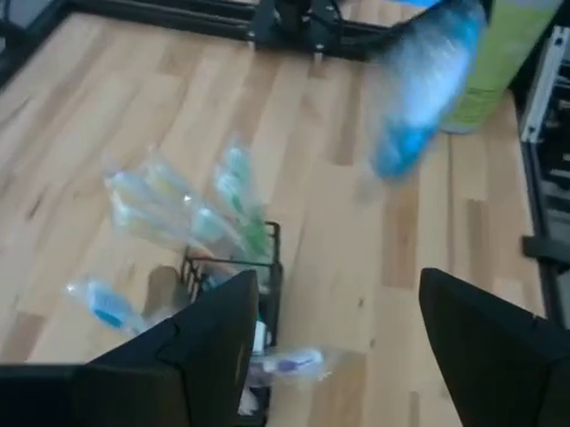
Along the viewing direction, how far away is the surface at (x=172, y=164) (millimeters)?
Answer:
Its depth is about 489 millimeters.
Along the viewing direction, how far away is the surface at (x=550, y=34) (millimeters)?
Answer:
Its depth is about 495 millimeters.
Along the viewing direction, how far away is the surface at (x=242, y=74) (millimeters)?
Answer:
Its depth is about 584 millimeters.
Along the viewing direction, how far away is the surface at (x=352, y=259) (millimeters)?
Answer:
Its depth is about 424 millimeters.
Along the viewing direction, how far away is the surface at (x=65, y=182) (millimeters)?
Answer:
Its depth is about 471 millimeters.
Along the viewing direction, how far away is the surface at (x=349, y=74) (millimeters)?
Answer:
Its depth is about 589 millimeters.
